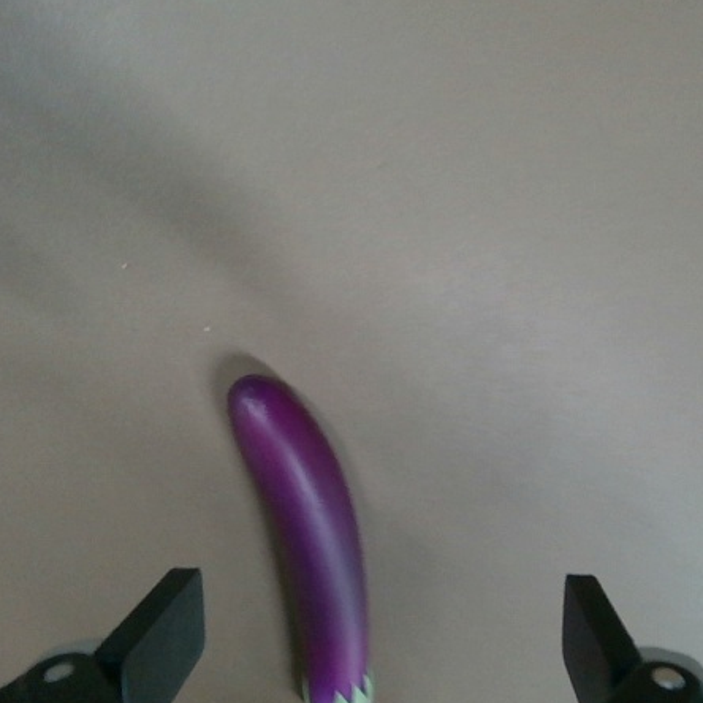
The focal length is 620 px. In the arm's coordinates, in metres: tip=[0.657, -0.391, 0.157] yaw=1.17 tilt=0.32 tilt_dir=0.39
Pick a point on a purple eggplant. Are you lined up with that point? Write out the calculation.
Purple eggplant: at (288, 456)
Spot straight below the gripper: (329, 409)
Offset right in the image: about -0.021 m
Offset up in the image: about -0.007 m
Image right, in the arm's axes = (cos(yaw), sin(yaw)) = (cos(1.17), sin(1.17)) = (0.390, 0.921)
Image up, in the arm's axes = (-sin(yaw), cos(yaw)) = (-0.921, 0.390)
Move = offset right * image right + offset up * image up = -0.021 * (0.390, 0.921) + (-0.007) * (-0.921, 0.390) = (-0.002, -0.022) m
New position = tip + move = (0.657, -0.391) + (-0.002, -0.022) = (0.655, -0.413) m
Length of the move = sqrt((-0.002)^2 + (-0.022)^2) = 0.022 m
Lined up (within 0.02 m)? 0.022 >= 0.02, so no
